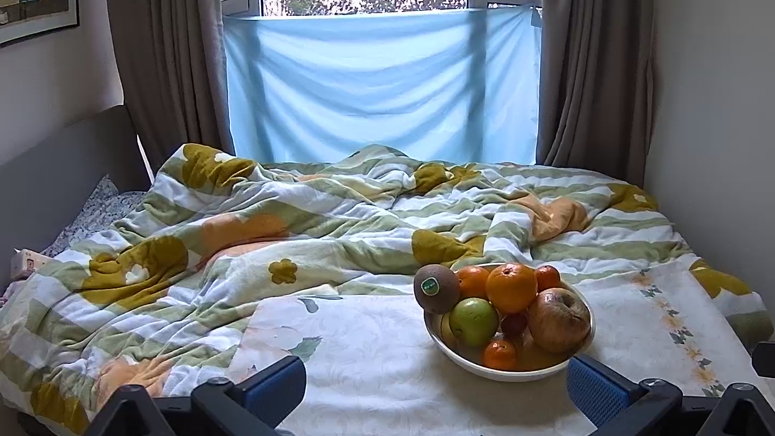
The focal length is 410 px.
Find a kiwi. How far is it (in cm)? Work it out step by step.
Pixel: (436, 285)
Opposite edges: (436, 264), (436, 313)
Size in the image = 313 - 264 = 49 px
Physical size ~ 5.5 cm
Depth = focal length * physical size / size in the image = 410 * 5.5 / 49 = 46.0 cm
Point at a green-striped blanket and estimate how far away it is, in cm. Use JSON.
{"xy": [152, 302], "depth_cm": 78.5}
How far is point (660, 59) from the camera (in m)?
1.165
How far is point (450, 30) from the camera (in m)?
1.379
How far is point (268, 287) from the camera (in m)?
0.812
